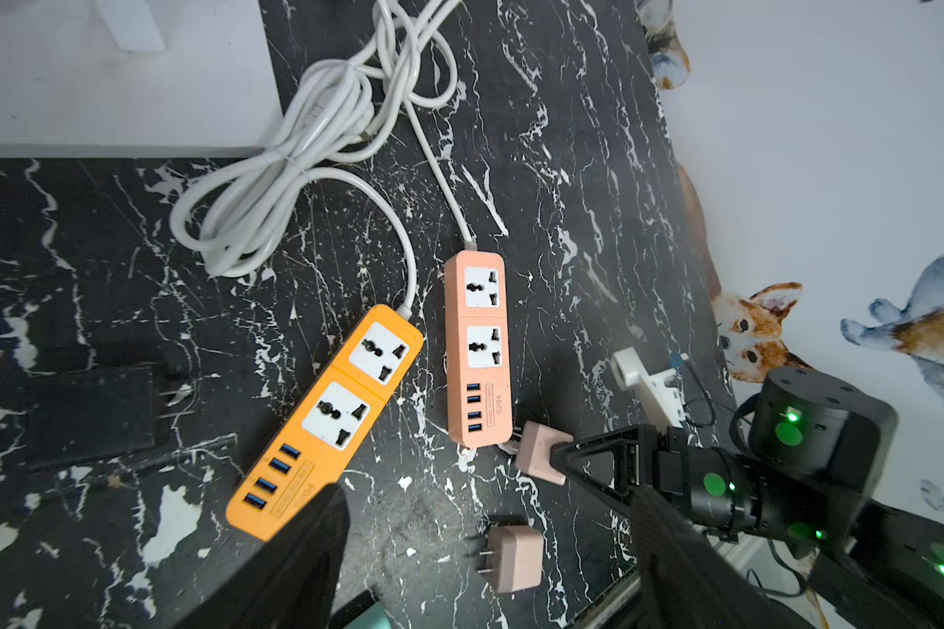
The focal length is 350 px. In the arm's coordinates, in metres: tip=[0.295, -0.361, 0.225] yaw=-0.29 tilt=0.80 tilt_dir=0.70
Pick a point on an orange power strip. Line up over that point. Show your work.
Orange power strip: pixel (327, 419)
Where the gripper would land: (367, 427)
Error right in the image ≈ -0.026 m
Error up in the image ≈ 0.006 m
Image right, in the arm's axes = (cos(yaw), sin(yaw)) = (cos(-0.29), sin(-0.29)) = (0.958, -0.286)
Image up, in the arm's axes = (-sin(yaw), cos(yaw)) = (0.286, 0.958)
Move = error right · image right + error up · image up = -0.026 · (0.958, -0.286) + 0.006 · (0.286, 0.958) = (-0.023, 0.013) m
Goal = tip + move = (0.295, -0.361) + (-0.023, 0.013) = (0.272, -0.348) m
Length of the move = √((-0.023)² + 0.013²) = 0.026 m
Lined up already (within 0.02 m)? 0.026 ≥ 0.02, so no
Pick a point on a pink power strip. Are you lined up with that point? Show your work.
Pink power strip: pixel (476, 349)
Where the gripper would land: (367, 427)
Error right in the image ≈ 0.087 m
Error up in the image ≈ 0.054 m
Image right, in the arm's axes = (cos(yaw), sin(yaw)) = (cos(-0.29), sin(-0.29)) = (0.958, -0.286)
Image up, in the arm's axes = (-sin(yaw), cos(yaw)) = (0.286, 0.958)
Move = error right · image right + error up · image up = 0.087 · (0.958, -0.286) + 0.054 · (0.286, 0.958) = (0.099, 0.027) m
Goal = tip + move = (0.295, -0.361) + (0.099, 0.027) = (0.394, -0.334) m
Length of the move = √(0.099² + 0.027²) = 0.103 m
Lined up (within 0.02 m)? 0.103 ≥ 0.02, so no
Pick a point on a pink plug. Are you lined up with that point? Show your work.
Pink plug: pixel (541, 452)
Where the gripper would land: (367, 427)
Error right in the image ≈ 0.149 m
Error up in the image ≈ -0.031 m
Image right, in the arm's axes = (cos(yaw), sin(yaw)) = (cos(-0.29), sin(-0.29)) = (0.958, -0.286)
Image up, in the arm's axes = (-sin(yaw), cos(yaw)) = (0.286, 0.958)
Move = error right · image right + error up · image up = 0.149 · (0.958, -0.286) + (-0.031) · (0.286, 0.958) = (0.134, -0.072) m
Goal = tip + move = (0.295, -0.361) + (0.134, -0.072) = (0.429, -0.433) m
Length of the move = √(0.134² + (-0.072)²) = 0.152 m
Lined up (within 0.02 m)? 0.152 ≥ 0.02, so no
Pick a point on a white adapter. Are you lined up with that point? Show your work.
White adapter: pixel (516, 558)
Where the gripper would land: (367, 427)
Error right in the image ≈ 0.128 m
Error up in the image ≈ -0.110 m
Image right, in the arm's axes = (cos(yaw), sin(yaw)) = (cos(-0.29), sin(-0.29)) = (0.958, -0.286)
Image up, in the arm's axes = (-sin(yaw), cos(yaw)) = (0.286, 0.958)
Move = error right · image right + error up · image up = 0.128 · (0.958, -0.286) + (-0.110) · (0.286, 0.958) = (0.091, -0.142) m
Goal = tip + move = (0.295, -0.361) + (0.091, -0.142) = (0.386, -0.503) m
Length of the move = √(0.091² + (-0.142)²) = 0.169 m
Lined up (within 0.02 m)? 0.169 ≥ 0.02, so no
